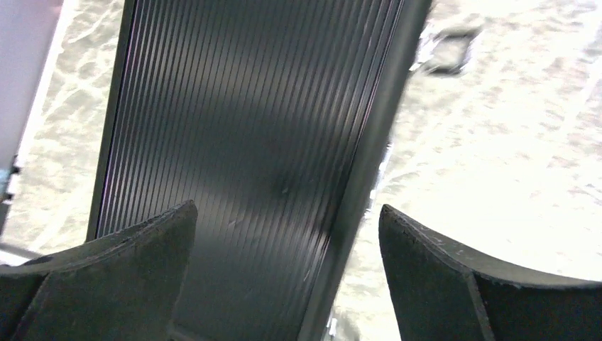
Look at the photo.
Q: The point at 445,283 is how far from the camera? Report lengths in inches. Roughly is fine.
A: approx. 3 inches
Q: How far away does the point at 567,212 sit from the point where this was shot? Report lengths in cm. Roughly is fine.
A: approx. 37 centimetres
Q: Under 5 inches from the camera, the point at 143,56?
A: no
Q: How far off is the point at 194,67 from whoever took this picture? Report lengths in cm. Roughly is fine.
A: approx. 23 centimetres
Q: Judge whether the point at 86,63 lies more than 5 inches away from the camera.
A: yes
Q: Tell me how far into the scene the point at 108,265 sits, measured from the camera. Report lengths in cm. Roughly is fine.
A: approx. 8 centimetres
